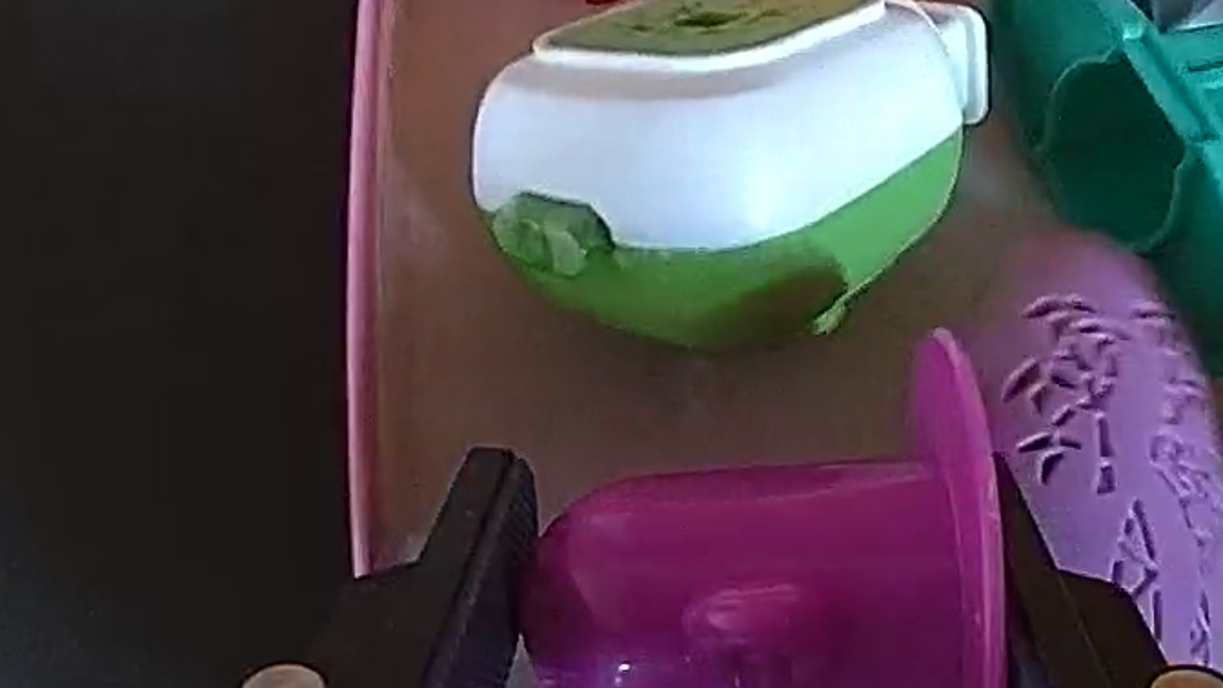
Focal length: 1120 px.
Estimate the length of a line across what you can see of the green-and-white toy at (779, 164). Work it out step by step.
Real size ≈ 6.2 cm
Edges: (473, 186), (960, 152)
Size in the image = √((960 − 473)² + (186 − 152)²) = 488 px
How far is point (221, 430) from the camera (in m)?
0.173
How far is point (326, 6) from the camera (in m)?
0.233
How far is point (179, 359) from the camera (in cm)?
18.0
